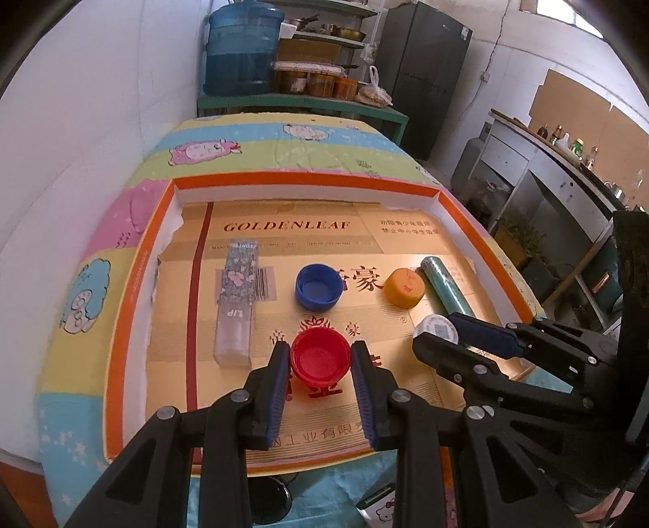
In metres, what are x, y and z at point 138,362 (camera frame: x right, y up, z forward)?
(-0.105, -0.045, 0.109)

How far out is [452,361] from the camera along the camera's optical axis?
4.44 inches

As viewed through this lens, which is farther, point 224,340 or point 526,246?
point 526,246

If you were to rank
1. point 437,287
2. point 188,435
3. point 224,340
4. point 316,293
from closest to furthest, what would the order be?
point 188,435, point 224,340, point 316,293, point 437,287

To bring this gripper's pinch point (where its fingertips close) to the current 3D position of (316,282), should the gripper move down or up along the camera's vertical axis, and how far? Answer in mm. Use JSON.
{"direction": "up", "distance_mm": 36}

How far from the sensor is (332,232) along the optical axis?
0.216 meters

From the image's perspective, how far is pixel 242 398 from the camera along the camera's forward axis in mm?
77

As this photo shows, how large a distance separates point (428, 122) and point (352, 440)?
228.0 centimetres

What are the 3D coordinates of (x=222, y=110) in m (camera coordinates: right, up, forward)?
(-0.357, 0.622, 0.685)

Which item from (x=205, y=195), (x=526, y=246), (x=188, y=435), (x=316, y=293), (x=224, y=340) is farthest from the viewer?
(x=526, y=246)

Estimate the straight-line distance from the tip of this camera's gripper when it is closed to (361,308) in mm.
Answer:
50

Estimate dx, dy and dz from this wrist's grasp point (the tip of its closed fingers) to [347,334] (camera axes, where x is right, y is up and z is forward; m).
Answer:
(0.017, 0.003, 0.024)

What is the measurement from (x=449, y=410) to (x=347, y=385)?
0.071m

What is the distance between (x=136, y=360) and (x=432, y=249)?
0.260 m

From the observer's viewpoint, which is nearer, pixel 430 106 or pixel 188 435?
pixel 188 435

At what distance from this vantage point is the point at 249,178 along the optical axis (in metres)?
0.212

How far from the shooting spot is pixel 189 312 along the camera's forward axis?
0.466 ft

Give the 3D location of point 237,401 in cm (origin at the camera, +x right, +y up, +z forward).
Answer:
(-2.8, -4.0, 7.5)

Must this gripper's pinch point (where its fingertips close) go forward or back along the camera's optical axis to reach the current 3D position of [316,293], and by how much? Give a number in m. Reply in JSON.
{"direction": "forward", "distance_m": 0.031}

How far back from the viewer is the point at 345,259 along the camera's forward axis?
19.3 centimetres

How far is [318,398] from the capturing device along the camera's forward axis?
0.418 feet

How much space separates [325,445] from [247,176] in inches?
8.72

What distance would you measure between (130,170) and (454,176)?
190.9 centimetres

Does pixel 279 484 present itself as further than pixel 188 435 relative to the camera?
Yes

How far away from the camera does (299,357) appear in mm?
121

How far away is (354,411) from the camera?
0.125 meters

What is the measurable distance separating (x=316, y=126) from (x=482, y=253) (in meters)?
0.433
